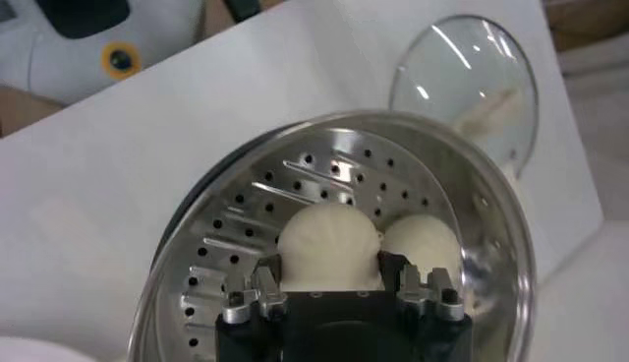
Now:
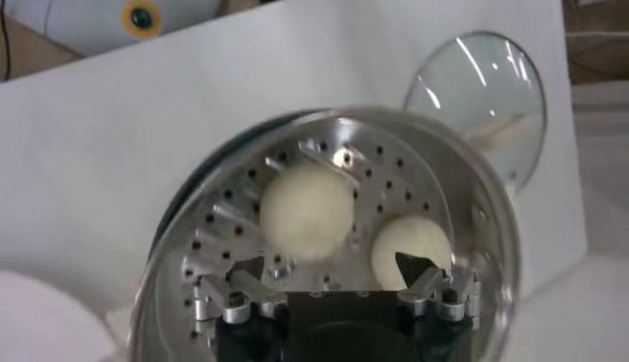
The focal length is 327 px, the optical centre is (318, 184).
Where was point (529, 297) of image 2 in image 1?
[550, 277]
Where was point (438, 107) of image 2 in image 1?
[426, 98]
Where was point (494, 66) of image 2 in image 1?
[476, 48]
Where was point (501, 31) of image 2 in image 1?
[477, 12]
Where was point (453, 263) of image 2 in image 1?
[463, 255]
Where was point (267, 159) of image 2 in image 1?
[253, 182]
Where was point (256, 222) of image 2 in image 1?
[251, 246]
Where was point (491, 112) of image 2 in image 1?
[481, 94]
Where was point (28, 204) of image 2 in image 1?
[24, 263]
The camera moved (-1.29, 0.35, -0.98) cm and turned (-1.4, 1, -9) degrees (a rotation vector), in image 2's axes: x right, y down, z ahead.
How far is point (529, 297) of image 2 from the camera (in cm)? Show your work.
Match in image 1: (550, 277)
Lens distortion: small
Corrected for the turn = (550, 277) rotated by (1.4, -1, 9) degrees = (523, 301)
Parallax in x = 523 - 529 = -6 px, too small to triangulate
Estimated depth ≈ 58.9 cm
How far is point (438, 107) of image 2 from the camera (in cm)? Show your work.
Match in image 1: (426, 98)
Lens distortion: small
Corrected for the turn = (426, 98) rotated by (1.4, -1, 9) degrees = (433, 108)
Parallax in x = 433 - 438 = -5 px, too small to triangulate
Estimated depth ≈ 47.7 cm
